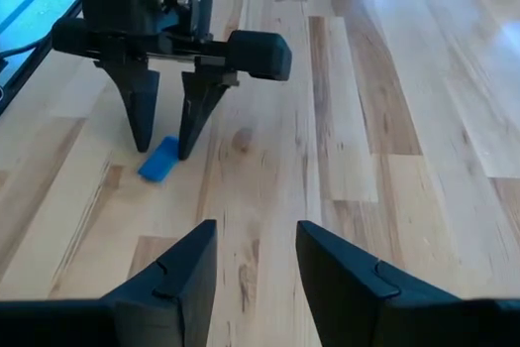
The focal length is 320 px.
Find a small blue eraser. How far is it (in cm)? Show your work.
Pixel: (156, 169)
Opposite edges: (153, 152), (172, 168)
Apparent span = sqrt((172 - 153)**2 + (168 - 152)**2) = 25 px
Physical span ~ 2.1 cm
Distance from the camera = focal length * physical span / apparent span = 320 * 2.1 / 25 = 26.9 cm
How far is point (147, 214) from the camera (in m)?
0.241
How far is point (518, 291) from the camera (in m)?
0.197
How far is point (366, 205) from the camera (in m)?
0.238
